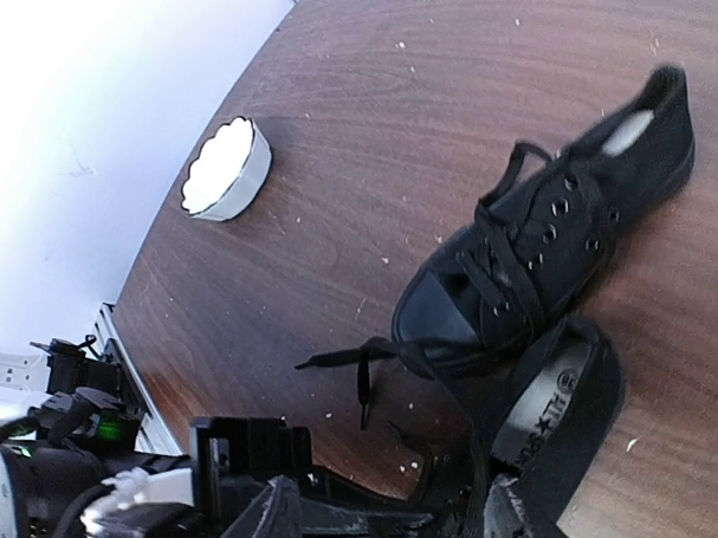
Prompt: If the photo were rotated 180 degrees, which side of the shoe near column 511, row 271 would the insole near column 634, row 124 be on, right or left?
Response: left

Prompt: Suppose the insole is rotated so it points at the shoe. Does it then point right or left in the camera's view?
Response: left

